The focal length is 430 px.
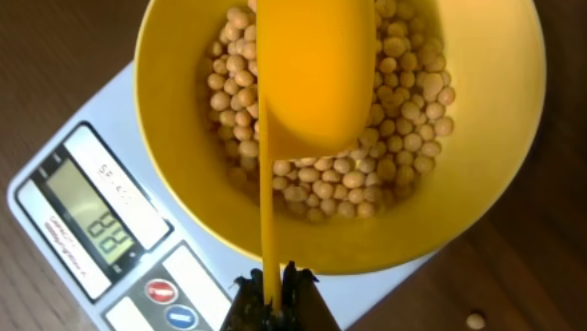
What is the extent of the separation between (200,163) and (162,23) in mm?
47

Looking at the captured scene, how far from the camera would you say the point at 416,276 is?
20.1 cm

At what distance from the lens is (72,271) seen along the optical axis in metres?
0.20

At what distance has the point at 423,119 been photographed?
0.16m

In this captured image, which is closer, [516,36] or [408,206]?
[516,36]

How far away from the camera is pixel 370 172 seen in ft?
0.53

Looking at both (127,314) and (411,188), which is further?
(127,314)

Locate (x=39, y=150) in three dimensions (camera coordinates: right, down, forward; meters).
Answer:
(-0.132, -0.008, 0.216)

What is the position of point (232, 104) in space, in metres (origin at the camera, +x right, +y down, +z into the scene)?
(-0.022, -0.022, 0.156)

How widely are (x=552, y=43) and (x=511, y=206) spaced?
77mm

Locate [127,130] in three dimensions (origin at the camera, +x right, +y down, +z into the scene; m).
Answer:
(-0.075, -0.016, 0.191)

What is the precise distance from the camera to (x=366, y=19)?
0.11 meters

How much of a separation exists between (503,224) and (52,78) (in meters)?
0.23

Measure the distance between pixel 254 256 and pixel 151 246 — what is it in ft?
0.28

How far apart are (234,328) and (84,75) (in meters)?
0.19

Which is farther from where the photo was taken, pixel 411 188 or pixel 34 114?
pixel 34 114

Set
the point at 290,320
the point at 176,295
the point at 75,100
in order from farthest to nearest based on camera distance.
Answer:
the point at 75,100 → the point at 176,295 → the point at 290,320

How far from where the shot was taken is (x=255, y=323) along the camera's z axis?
72 millimetres

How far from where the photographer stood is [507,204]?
7.92 inches

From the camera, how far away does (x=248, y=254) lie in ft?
0.41

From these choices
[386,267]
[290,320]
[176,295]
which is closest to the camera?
[290,320]

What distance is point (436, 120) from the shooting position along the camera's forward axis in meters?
0.16

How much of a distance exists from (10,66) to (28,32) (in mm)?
21
